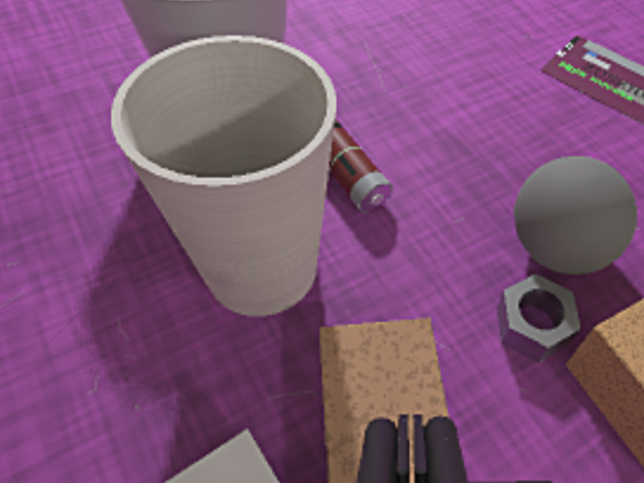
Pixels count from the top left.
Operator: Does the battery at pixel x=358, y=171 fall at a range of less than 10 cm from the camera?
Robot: no
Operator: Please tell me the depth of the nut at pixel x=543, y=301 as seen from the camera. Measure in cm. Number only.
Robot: 26.3
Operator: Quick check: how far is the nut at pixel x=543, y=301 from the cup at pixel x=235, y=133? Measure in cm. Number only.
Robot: 15.9
